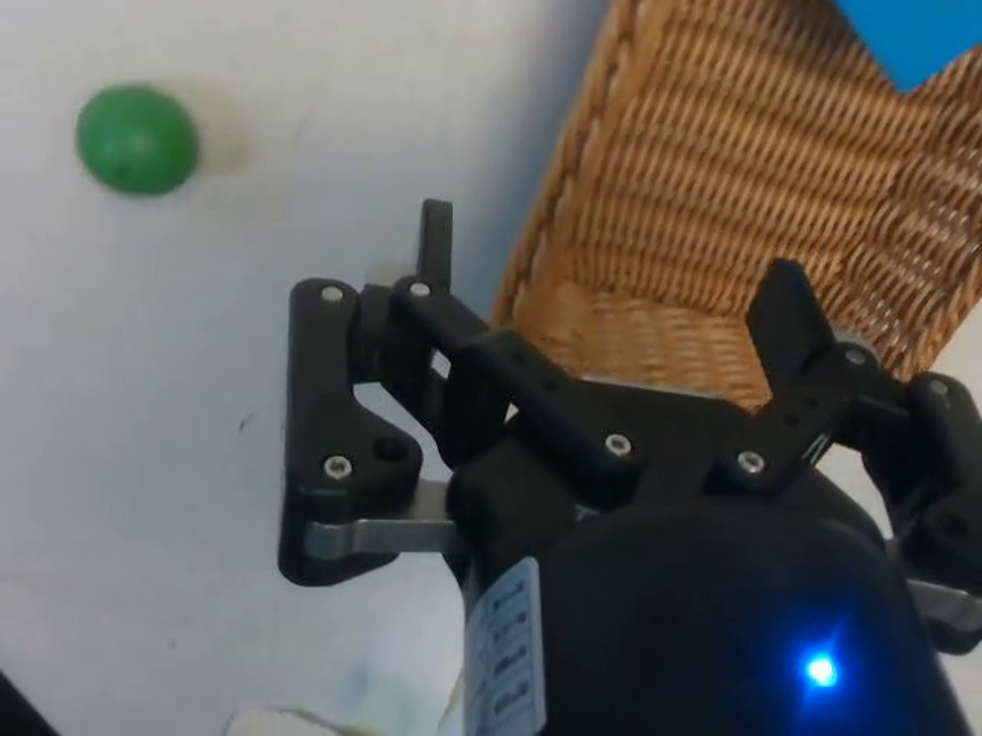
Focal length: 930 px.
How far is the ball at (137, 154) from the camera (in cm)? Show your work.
Actual size ≈ 4.1 cm
Edge pixels: (137, 85), (137, 195)
Size in pixels = 195 - 85 = 110 px
Depth = focal length · actual size / size in pixels = 930 · 4.1 / 110 = 34.7 cm
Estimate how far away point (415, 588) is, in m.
0.59
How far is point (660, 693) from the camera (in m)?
0.10
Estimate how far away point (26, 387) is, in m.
0.47
